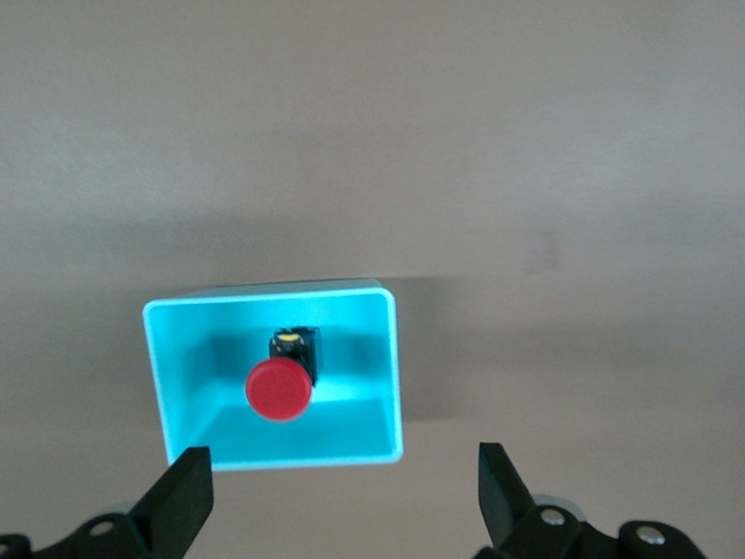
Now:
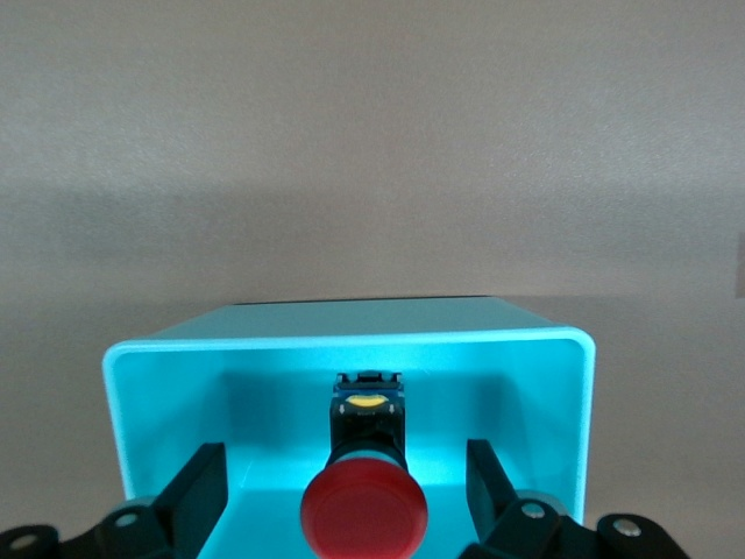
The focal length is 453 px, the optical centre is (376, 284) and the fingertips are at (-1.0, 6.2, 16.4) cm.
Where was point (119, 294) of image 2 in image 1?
[145, 282]
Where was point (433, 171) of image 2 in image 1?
[331, 202]
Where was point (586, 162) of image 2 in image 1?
[421, 195]
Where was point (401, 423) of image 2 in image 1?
[309, 353]
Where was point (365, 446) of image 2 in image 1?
[283, 357]
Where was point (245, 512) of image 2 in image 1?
[225, 417]
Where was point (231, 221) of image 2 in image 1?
[212, 237]
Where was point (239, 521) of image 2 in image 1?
[220, 420]
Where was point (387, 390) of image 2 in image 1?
[303, 334]
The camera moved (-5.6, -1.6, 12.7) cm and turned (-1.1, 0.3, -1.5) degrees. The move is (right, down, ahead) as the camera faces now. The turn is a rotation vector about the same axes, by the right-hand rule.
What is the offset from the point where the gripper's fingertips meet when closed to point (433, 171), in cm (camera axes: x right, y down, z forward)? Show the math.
Same point in image 1: (331, 202)
Lens distortion: small
Corrected for the turn = (331, 202) rotated by (1.1, -0.3, 1.5) degrees = (331, 192)
Shift in x = 331 - 433 = -102 px
Pixels from centre = 331 - 376 = -45 px
Depth = (focal length * move right - pixels from centre * move ahead) / shift = (453 * (-5.6) - (-45) * 12.7) / (-102) = (-2536.8 - (-571.5)) / (-102) = -1965.3 / (-102) = 19.3 cm
Right of the camera = (x - centre x) * depth / focal length = (433 - 376) * 19.3 / 453 = 2.4 cm
Down from the camera = (y - centre y) * depth / focal length = (171 - 284) * 19.3 / 453 = -4.8 cm
From the fingertips = (right, down, depth) - fingertips = (2.4, -4.8, 19.3) - (-1.0, 6.2, 16.4) = (3.4, -11.0, 2.9) cm
Between the fingers? no
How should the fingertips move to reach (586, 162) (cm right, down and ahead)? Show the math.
Same point in image 1: (421, 195)
Lens distortion: small
Corrected for the turn = (421, 195) rotated by (1.1, -0.3, 1.5) degrees = (421, 187)
Shift in x = 421 - 586 = -165 px
Pixels from centre = 421 - 376 = 45 px
Depth = (focal length * move right - pixels from centre * move ahead) / shift = (453 * (-5.6) - 45 * 12.7) / (-165) = (-2536.8 - 571.5) / (-165) = -3108.3 / (-165) = 18.8 cm
Right of the camera = (x - centre x) * depth / focal length = (586 - 376) * 18.8 / 453 = 8.7 cm
Down from the camera = (y - centre y) * depth / focal length = (162 - 284) * 18.8 / 453 = -5.1 cm
From the fingertips = (right, down, depth) - fingertips = (8.7, -5.1, 18.8) - (-1.0, 6.2, 16.4) = (9.7, -11.3, 2.4) cm
Between the fingers? no
